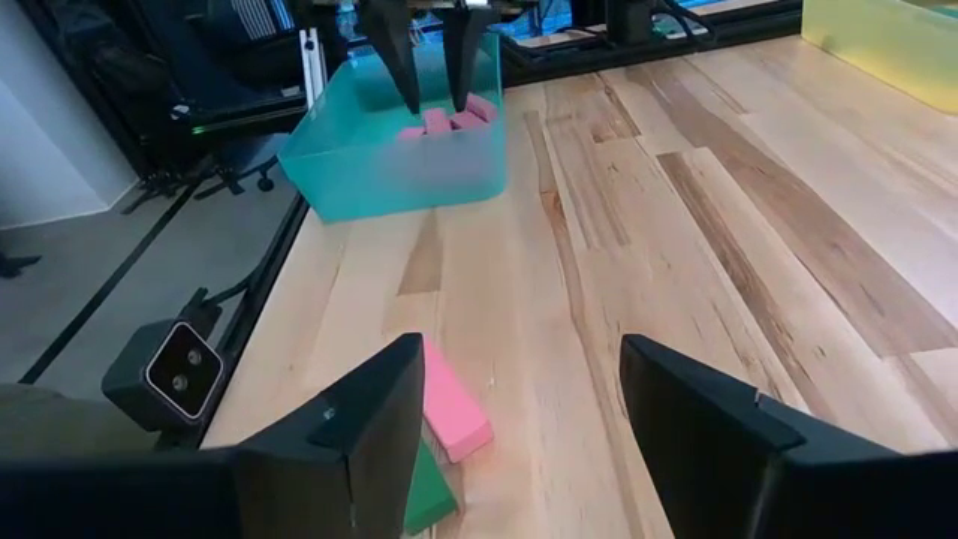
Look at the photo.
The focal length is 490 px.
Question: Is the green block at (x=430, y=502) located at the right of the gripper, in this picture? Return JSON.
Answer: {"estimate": false}

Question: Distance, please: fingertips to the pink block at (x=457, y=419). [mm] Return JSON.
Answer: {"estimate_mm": 142}

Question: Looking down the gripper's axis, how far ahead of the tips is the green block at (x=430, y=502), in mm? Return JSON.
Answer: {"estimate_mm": 63}

